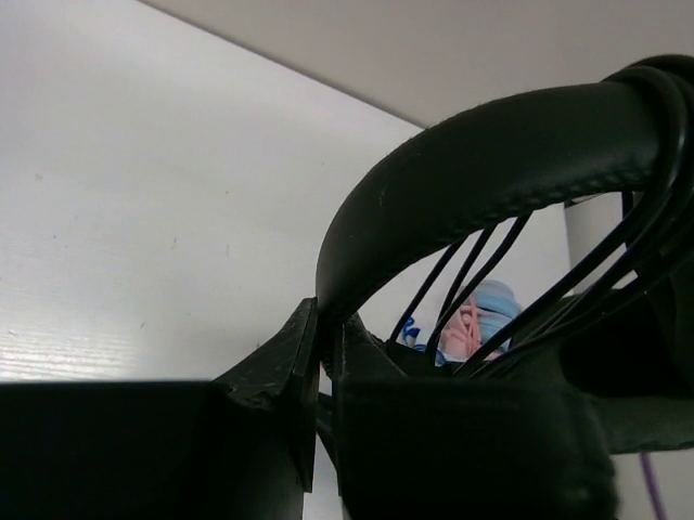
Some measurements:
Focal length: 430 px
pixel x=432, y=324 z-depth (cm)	68.3
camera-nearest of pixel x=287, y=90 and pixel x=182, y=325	pixel x=182, y=325
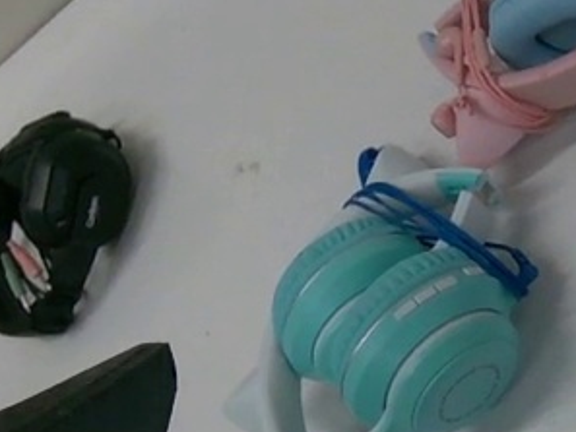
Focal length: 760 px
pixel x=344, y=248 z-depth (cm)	34.9
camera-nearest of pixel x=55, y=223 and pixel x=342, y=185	pixel x=342, y=185
